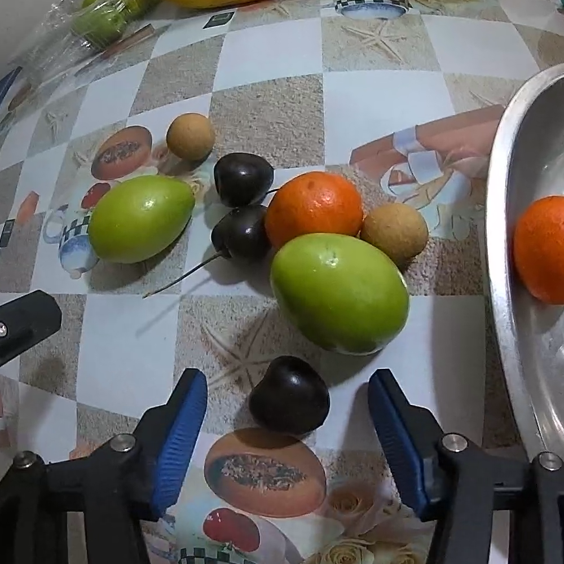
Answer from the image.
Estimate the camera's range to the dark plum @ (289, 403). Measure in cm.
11.3 centimetres
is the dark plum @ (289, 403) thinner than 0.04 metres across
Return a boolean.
true
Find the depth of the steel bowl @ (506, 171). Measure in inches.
3.9 inches
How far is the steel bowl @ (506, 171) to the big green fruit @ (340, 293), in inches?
3.0 inches
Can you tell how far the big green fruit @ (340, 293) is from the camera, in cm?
9.2 centimetres
